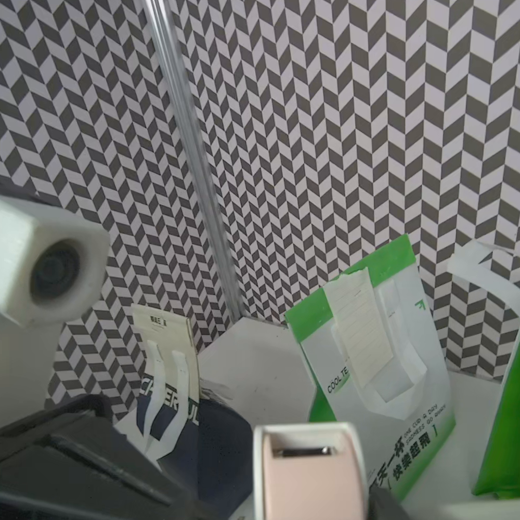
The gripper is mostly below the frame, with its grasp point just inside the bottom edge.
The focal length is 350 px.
- the stapler at (313, 497) lateral position vs fingertips: right by 11 mm
